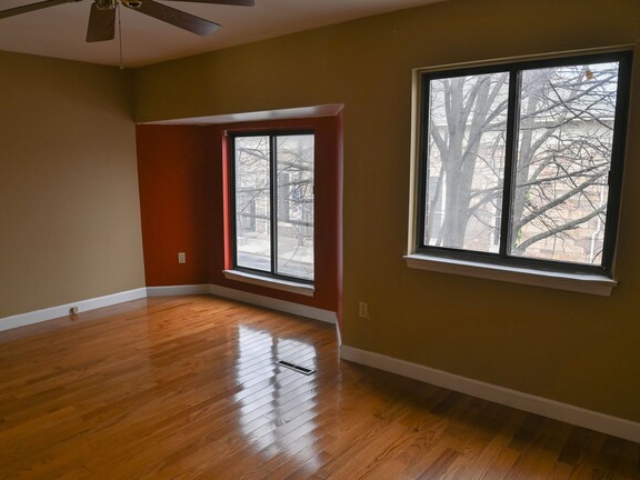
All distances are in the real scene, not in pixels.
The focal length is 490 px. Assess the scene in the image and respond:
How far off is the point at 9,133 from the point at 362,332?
3.47 meters

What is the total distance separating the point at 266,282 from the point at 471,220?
2.39 m

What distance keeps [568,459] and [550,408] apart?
1.33ft

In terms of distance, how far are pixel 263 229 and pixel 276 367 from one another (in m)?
1.85

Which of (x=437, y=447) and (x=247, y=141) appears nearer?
(x=437, y=447)

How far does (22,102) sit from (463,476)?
4.48 meters

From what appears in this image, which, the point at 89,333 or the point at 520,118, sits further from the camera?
the point at 89,333

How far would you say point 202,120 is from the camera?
189 inches

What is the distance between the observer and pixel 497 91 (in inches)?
118

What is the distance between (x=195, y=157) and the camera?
5.29 metres

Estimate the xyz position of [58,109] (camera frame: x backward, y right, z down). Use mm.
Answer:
(-4521, -2438, -1216)

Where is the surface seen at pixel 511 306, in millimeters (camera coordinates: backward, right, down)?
(-2964, 1140, 394)

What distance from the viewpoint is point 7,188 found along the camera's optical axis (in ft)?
13.9

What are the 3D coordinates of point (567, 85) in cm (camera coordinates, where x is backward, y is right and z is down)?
(-276, 136, -86)

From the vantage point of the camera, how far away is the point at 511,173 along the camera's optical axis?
9.71 ft

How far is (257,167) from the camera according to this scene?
504cm

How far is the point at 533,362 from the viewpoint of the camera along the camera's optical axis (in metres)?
2.92

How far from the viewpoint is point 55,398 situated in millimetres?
3095

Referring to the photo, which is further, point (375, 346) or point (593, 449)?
point (375, 346)

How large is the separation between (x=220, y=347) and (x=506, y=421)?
7.13 feet

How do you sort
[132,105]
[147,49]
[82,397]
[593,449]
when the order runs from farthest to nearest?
[132,105]
[147,49]
[82,397]
[593,449]

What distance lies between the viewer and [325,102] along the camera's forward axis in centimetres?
359

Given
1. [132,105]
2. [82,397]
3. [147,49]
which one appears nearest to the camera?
[82,397]
